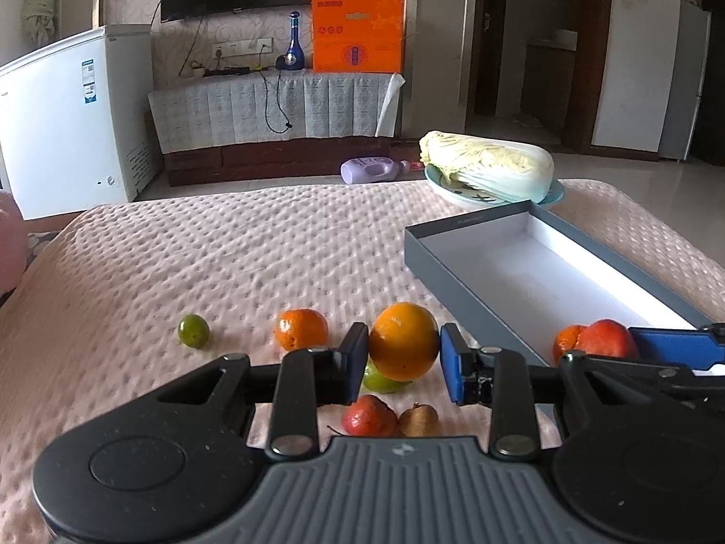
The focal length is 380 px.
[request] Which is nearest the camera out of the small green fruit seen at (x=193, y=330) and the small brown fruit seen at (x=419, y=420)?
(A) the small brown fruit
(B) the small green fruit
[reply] A
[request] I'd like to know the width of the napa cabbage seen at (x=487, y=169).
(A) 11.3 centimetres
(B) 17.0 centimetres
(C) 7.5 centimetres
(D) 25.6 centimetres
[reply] C
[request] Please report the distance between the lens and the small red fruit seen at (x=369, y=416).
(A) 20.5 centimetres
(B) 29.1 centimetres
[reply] A
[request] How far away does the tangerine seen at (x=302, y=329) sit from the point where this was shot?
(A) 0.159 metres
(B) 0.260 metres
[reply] B
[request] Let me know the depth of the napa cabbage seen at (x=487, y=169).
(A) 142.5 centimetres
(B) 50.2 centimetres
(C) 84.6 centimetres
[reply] B
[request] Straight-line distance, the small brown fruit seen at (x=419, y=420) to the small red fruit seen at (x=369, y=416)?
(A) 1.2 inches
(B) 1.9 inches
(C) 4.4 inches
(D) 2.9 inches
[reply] A
